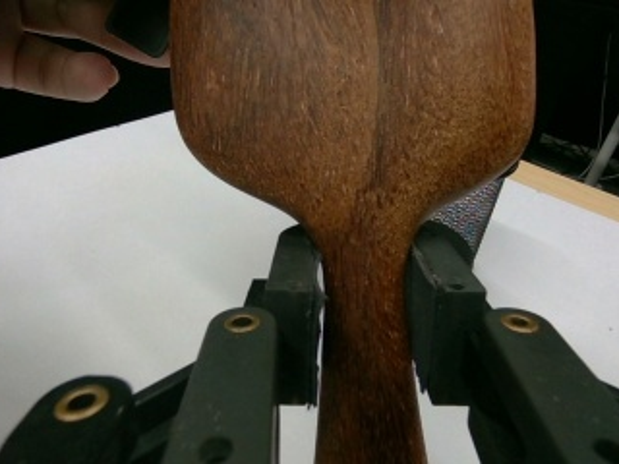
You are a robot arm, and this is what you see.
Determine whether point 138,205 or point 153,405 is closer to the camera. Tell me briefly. Point 153,405.
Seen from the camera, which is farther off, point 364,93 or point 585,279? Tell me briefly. Point 585,279, I'd say.
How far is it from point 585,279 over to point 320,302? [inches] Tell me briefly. Best guess: 12.7 inches.
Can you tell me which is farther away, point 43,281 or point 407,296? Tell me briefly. That would be point 43,281.
